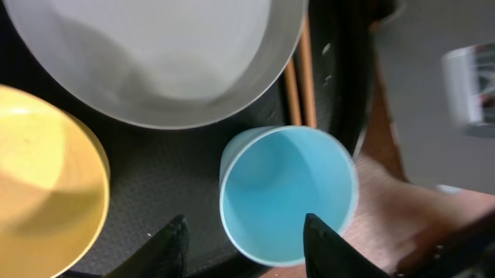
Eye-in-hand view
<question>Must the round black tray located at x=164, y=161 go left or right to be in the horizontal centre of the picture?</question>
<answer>Right.</answer>
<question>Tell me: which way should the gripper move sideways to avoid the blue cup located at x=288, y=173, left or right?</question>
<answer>Left.</answer>
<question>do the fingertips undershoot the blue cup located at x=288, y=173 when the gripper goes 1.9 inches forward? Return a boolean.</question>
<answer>True</answer>
